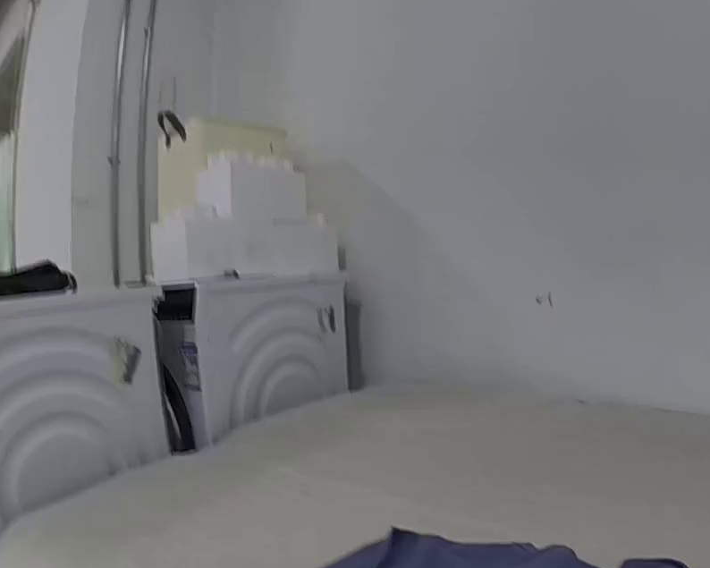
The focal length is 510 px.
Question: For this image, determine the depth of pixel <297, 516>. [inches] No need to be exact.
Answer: About 26 in from the camera.

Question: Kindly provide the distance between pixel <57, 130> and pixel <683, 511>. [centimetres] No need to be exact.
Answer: It's about 230 cm.

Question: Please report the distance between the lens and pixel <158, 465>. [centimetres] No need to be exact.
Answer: That's 87 cm.

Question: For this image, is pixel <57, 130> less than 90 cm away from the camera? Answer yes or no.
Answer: No.

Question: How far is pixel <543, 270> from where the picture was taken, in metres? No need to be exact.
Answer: 1.31 m, roughly.

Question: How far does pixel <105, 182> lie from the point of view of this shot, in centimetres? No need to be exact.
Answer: It's 183 cm away.

